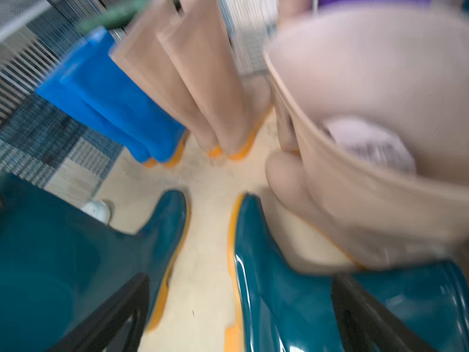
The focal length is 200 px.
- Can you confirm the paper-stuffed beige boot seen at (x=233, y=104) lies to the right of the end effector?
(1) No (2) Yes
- 1
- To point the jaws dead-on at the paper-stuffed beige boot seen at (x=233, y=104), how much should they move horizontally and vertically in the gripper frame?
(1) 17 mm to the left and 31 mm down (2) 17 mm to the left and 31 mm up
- 2
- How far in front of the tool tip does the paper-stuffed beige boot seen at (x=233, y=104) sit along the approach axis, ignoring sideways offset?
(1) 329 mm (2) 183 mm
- 1
